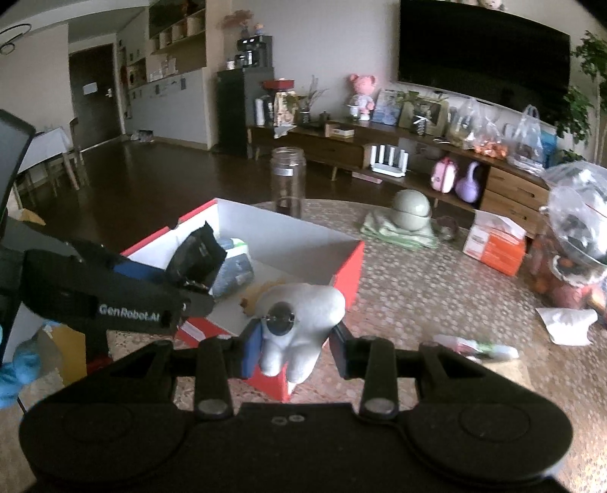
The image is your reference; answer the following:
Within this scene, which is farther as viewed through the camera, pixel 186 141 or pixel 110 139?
pixel 110 139

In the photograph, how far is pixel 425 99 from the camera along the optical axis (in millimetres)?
1570

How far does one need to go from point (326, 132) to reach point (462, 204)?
106.2 centimetres

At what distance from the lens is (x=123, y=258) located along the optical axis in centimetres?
18.6

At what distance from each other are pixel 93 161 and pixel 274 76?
3053mm

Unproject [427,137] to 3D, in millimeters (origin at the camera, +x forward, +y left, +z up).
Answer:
(1557, -827, 775)

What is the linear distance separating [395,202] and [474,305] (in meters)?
0.275

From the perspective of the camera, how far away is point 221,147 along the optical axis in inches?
109.72

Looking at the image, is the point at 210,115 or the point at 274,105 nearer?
the point at 274,105

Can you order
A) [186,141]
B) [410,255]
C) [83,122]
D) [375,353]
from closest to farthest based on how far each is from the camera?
1. [375,353]
2. [410,255]
3. [186,141]
4. [83,122]

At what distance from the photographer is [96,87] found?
132.10 inches

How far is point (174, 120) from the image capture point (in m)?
3.078

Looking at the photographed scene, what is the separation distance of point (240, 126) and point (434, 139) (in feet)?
5.717

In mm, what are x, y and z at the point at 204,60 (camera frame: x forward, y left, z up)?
(2480, 1046, 2224)

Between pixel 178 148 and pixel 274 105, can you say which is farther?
pixel 178 148

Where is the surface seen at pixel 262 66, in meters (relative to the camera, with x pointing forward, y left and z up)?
(2.184, 0.327, 1.794)

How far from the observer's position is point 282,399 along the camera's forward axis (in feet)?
0.952

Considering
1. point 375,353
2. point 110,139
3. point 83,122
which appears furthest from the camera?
point 110,139

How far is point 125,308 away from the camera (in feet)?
0.342

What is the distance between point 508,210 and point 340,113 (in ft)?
4.820

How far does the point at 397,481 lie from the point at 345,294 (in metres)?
0.339

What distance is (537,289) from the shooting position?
0.425m

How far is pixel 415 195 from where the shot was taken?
1.820 feet
